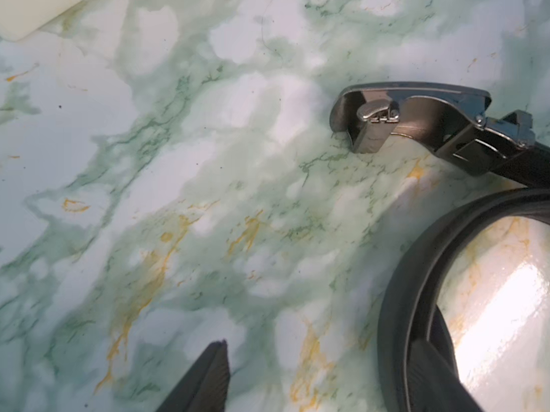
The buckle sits 11.4cm from the gripper's fingertips.
